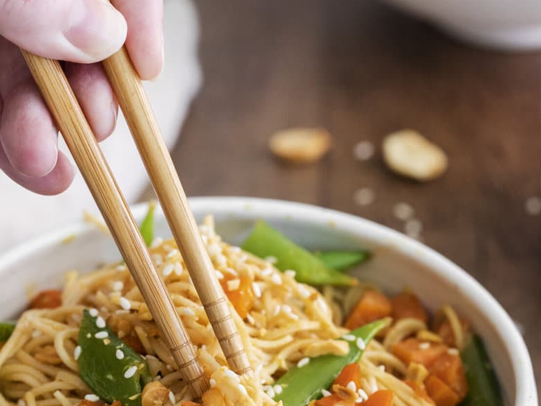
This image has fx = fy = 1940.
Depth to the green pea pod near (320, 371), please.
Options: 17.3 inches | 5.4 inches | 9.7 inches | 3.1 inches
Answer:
17.3 inches
